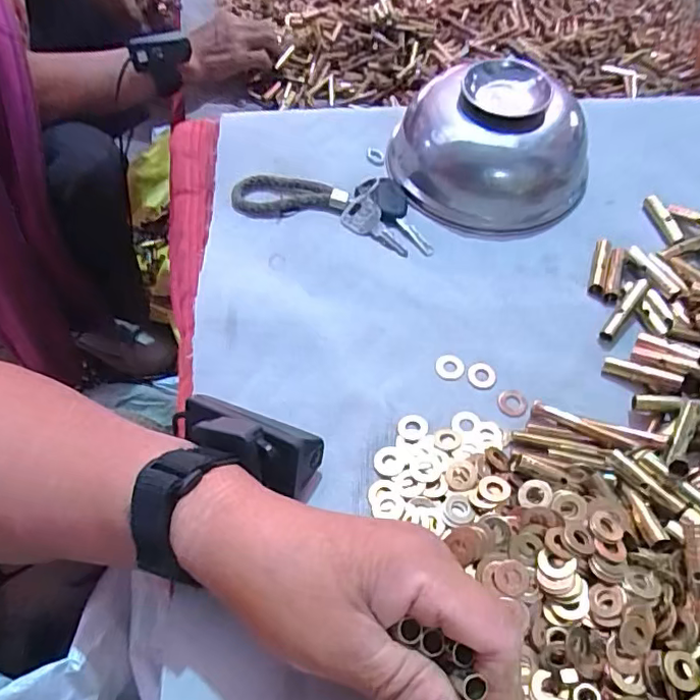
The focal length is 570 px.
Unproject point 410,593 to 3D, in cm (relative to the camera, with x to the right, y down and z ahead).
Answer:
(2.1, 8.6, 18.8)

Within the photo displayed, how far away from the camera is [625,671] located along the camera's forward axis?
8.91 inches

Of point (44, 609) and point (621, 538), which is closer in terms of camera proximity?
point (621, 538)

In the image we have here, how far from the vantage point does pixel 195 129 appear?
0.450 meters

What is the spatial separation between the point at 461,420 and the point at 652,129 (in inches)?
12.31

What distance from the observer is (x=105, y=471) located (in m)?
0.241

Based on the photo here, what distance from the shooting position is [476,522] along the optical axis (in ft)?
0.898

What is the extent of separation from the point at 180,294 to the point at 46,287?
1.799ft

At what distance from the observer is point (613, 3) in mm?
1006

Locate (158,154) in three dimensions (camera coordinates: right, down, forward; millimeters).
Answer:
(-364, -362, 1166)

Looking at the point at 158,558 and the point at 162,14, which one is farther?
the point at 162,14

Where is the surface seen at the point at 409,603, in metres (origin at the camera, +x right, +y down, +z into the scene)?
(0.021, 0.090, 0.188)

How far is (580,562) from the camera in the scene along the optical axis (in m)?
0.252

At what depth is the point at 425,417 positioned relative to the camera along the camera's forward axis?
0.321 metres

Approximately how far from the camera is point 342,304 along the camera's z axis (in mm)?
359

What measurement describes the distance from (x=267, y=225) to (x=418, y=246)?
0.335ft

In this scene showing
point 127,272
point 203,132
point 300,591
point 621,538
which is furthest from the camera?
point 127,272

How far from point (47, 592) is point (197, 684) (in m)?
0.132

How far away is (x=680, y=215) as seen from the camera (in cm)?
41.8

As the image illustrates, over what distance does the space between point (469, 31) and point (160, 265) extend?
641 mm

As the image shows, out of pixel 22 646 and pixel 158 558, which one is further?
pixel 22 646

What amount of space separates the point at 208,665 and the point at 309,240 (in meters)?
0.262

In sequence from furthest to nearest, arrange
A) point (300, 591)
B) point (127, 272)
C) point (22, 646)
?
point (127, 272) > point (22, 646) > point (300, 591)
